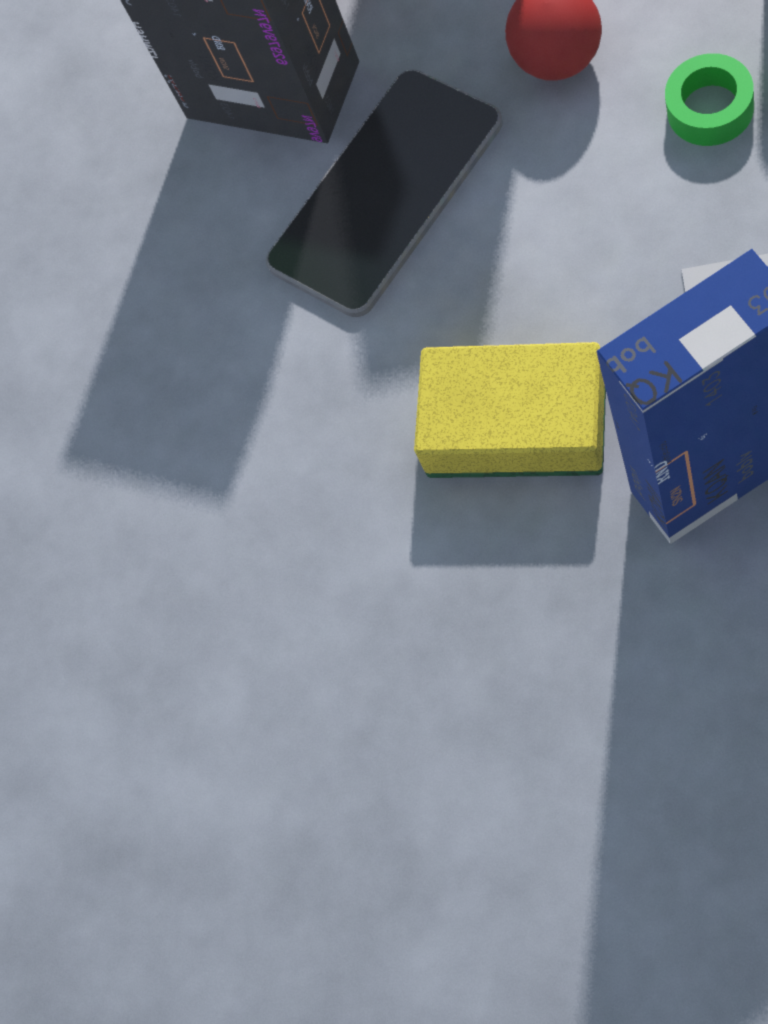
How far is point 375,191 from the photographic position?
1.075 meters

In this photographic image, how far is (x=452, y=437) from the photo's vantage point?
0.974 meters

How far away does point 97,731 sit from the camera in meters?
0.996

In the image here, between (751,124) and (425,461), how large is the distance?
0.280 meters

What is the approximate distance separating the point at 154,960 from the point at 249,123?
0.504 meters

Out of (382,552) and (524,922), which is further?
(382,552)

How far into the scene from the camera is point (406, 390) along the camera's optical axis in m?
1.032

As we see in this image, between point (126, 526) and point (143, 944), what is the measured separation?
0.238 m

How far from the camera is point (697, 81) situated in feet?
3.462

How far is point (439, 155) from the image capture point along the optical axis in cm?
107.5

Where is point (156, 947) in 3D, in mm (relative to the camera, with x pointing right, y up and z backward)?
(-119, -227, -945)

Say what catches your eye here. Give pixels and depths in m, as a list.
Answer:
- ball (553, 36): 1.038 m
- box (694, 397): 0.826 m

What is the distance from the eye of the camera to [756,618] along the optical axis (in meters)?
0.939

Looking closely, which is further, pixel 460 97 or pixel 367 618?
pixel 460 97

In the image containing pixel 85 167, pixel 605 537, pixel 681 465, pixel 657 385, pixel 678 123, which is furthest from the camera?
pixel 85 167

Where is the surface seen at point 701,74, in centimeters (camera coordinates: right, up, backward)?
(18.4, 25.4, -105.0)

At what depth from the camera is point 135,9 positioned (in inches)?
40.53

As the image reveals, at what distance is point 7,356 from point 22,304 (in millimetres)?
36
